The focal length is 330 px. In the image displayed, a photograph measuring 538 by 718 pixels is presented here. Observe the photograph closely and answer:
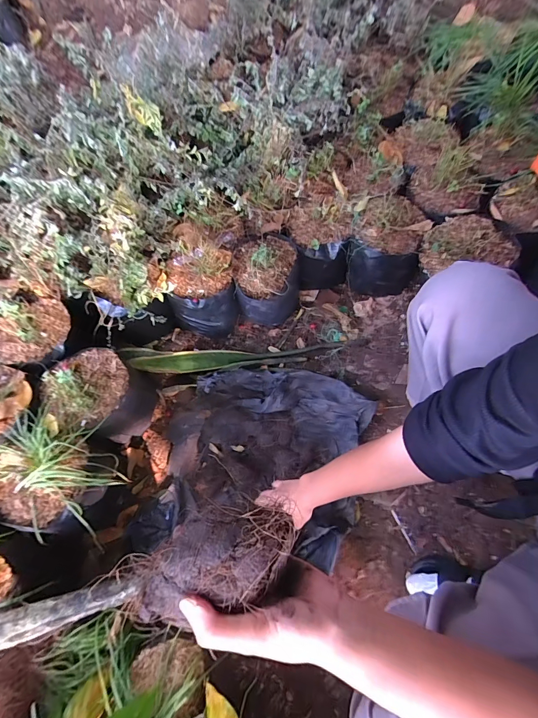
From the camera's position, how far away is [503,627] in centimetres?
31.0

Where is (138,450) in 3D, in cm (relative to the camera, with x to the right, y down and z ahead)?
(-26.9, 18.8, 69.1)

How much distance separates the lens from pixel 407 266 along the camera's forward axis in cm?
66.6

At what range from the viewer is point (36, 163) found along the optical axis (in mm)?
663

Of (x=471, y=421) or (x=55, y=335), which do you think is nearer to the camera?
(x=471, y=421)

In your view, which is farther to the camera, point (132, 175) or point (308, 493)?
point (132, 175)

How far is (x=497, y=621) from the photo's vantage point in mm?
316

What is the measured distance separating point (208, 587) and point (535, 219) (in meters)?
0.762

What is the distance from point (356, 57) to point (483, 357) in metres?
0.797

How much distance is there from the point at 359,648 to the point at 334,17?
1.214 metres

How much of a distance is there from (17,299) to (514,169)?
97.3cm

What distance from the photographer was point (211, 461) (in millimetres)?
694

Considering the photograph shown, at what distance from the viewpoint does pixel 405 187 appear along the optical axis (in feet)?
2.216

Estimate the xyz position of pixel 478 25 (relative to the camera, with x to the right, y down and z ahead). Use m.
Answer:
(0.470, -0.750, 0.731)

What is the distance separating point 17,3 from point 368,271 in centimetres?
168.9

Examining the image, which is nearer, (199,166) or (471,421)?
(471,421)

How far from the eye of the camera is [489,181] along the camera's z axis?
0.644 metres

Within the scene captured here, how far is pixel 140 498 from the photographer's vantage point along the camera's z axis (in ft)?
2.150

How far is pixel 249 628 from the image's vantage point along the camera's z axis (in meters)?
0.209

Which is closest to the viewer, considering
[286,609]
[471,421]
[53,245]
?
[286,609]

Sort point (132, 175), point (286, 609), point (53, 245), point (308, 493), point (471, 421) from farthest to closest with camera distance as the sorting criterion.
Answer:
point (132, 175)
point (53, 245)
point (308, 493)
point (471, 421)
point (286, 609)

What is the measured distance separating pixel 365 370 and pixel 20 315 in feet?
2.230

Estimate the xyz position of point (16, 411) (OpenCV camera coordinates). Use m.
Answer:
(-0.412, 0.085, 0.547)
